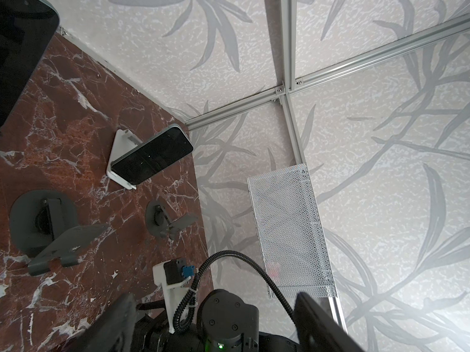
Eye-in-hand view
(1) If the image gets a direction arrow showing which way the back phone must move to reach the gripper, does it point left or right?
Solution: right
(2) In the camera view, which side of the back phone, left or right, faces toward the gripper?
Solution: right
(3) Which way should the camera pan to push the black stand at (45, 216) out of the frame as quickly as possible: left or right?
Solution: right
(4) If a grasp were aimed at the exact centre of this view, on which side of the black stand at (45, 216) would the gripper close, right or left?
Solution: right
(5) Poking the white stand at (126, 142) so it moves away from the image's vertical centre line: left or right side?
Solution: right
